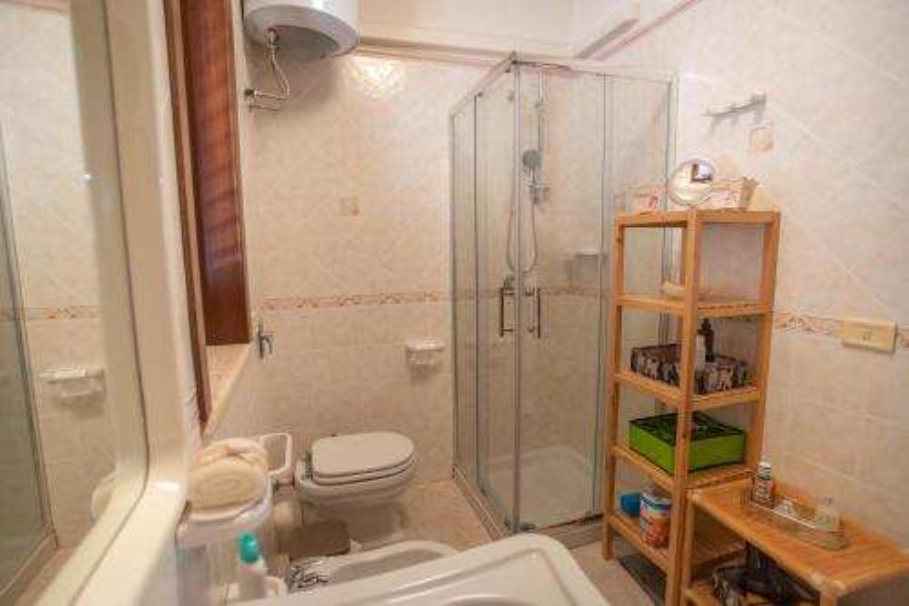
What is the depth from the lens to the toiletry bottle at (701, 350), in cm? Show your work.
Edges: (701, 334), (699, 370)
Physical size parallel to the image plane ≈ 12.3 cm
Size in pixels = √((701 − 699)² + (370 − 334)²) = 36 px
Focal length ≈ 450 px
Distance from the camera = focal length × physical size ÷ size in pixels = 450 × 12.3 ÷ 36 = 153.8 cm
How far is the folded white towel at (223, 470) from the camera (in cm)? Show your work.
Edges: (189, 476), (269, 475)
Physical size parallel to the image plane ≈ 11.8 cm
Size in pixels = √((269 − 189)² + (476 − 475)²) = 80 px
Distance from the camera = focal length × physical size ÷ size in pixels = 450 × 11.8 ÷ 80 = 66.4 cm
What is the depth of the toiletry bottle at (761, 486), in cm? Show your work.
Edges: (764, 460), (762, 505)
Physical size parallel to the image plane ≈ 13.3 cm
Size in pixels = √((764 − 762)² + (505 − 460)²) = 45 px
Distance from the camera = focal length × physical size ÷ size in pixels = 450 × 13.3 ÷ 45 = 133.0 cm
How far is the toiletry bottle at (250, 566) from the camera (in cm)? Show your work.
Edges: (249, 532), (254, 599)
Physical size parallel to the image plane ≈ 11.8 cm
Size in pixels = √((254 − 249)² + (599 − 532)²) = 67 px
Distance from the camera = focal length × physical size ÷ size in pixels = 450 × 11.8 ÷ 67 = 79.3 cm
